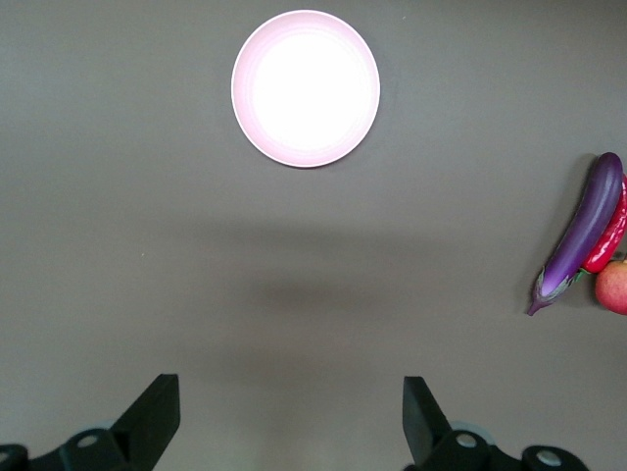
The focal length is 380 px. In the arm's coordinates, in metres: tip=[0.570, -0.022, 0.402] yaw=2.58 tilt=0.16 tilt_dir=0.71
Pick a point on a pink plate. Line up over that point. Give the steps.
Pink plate: at (306, 88)
Spot straight below the gripper: (322, 216)
Error right in the picture ≈ -0.018 m
Error up in the picture ≈ 0.177 m
Picture right, in the arm's axes = (cos(yaw), sin(yaw)) = (cos(2.58), sin(2.58)) = (-0.846, 0.533)
Picture up, in the arm's axes = (-sin(yaw), cos(yaw)) = (-0.533, -0.846)
Move = error right × picture right + error up × picture up = -0.018 × (-0.846, 0.533) + 0.177 × (-0.533, -0.846) = (-0.079, -0.159) m
Target = tip + move = (0.570, -0.022) + (-0.079, -0.159) = (0.491, -0.181) m
Distance to move = √((-0.079)² + (-0.159)²) = 0.178 m
Lined up before the move (within 0.02 m)? 0.178 ≥ 0.02, so no
